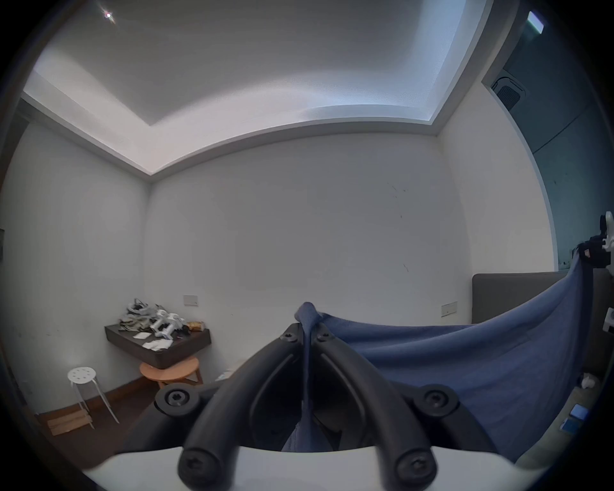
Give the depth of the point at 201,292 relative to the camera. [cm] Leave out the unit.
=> 137.7
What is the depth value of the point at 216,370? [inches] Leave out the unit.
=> 50.3
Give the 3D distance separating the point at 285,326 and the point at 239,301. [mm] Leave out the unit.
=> 413
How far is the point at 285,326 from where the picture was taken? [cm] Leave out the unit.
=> 126.7
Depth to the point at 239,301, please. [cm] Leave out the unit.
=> 133.1
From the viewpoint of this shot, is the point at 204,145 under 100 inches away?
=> Yes
